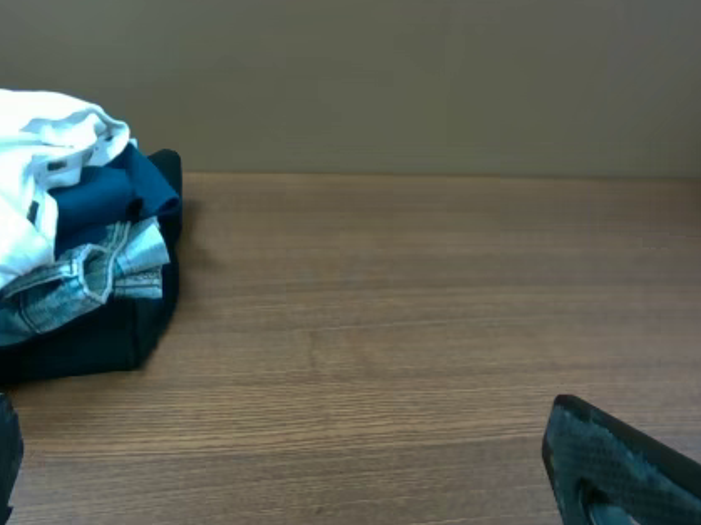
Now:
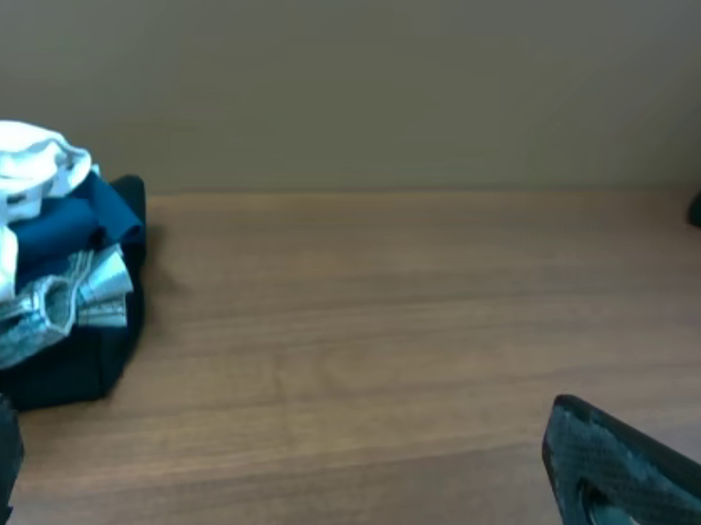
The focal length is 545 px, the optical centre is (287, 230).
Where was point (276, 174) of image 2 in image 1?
[313, 154]
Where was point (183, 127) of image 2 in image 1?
[220, 104]
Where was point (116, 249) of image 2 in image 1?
[153, 222]
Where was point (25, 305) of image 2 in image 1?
[64, 271]
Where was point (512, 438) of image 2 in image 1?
hidden
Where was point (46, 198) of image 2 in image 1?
[85, 166]
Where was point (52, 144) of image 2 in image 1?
[92, 115]
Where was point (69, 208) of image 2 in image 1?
[108, 177]
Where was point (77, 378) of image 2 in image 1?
[113, 347]
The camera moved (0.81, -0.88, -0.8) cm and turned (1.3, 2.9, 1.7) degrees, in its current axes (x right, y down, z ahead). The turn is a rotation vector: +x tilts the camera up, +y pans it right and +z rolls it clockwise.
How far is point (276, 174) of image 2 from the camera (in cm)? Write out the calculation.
Match in image 1: (313, 154)
Lens distortion: small
Corrected for the turn = (313, 154) rotated by (-1.3, -2.9, -1.7) degrees = (283, 166)
Parallax in y = 166 − 174 = -8 px, too small to triangulate
Depth ≈ 63.8 cm
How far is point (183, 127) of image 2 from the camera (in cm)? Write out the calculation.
Match in image 1: (220, 104)
Lens distortion: small
Corrected for the turn = (220, 104) rotated by (-1.3, -2.9, -1.7) degrees = (189, 118)
Parallax in y = 118 − 127 = -9 px, too small to triangulate
Depth ≈ 58.8 cm
